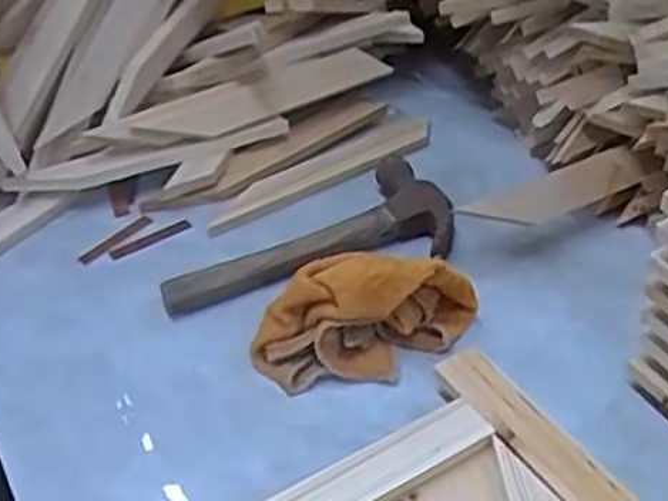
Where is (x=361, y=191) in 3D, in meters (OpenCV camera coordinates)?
(0.019, -0.041, 0.584)

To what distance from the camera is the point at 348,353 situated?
1.529ft

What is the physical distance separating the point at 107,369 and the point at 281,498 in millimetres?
147

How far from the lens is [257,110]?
2.029 feet

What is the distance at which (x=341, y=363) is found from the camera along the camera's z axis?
464mm

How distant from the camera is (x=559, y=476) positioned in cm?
38.7

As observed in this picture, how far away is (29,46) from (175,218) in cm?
17.7

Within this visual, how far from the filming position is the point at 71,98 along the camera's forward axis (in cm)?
60.3

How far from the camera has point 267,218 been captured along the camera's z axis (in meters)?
0.57

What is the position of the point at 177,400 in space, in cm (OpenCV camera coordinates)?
(-8.6, 8.3, 46.6)

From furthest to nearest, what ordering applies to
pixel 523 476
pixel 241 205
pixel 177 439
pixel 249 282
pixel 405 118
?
pixel 405 118 > pixel 241 205 > pixel 249 282 > pixel 177 439 > pixel 523 476

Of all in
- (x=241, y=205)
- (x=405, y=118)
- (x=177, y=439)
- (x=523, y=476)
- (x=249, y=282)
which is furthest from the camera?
(x=405, y=118)

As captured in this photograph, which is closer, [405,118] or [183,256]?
[183,256]

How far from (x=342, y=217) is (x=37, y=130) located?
0.739 feet

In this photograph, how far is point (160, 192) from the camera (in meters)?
0.60

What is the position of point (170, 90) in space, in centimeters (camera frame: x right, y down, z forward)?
(-12.2, -12.0, 62.9)

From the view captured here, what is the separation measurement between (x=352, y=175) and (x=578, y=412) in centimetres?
25.0

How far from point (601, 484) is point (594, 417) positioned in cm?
5.4

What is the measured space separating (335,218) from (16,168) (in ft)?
0.78

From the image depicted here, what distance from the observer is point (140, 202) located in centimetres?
60.5

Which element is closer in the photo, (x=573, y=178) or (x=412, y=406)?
(x=412, y=406)

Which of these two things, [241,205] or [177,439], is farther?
[241,205]

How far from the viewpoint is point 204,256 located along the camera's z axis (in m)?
0.55
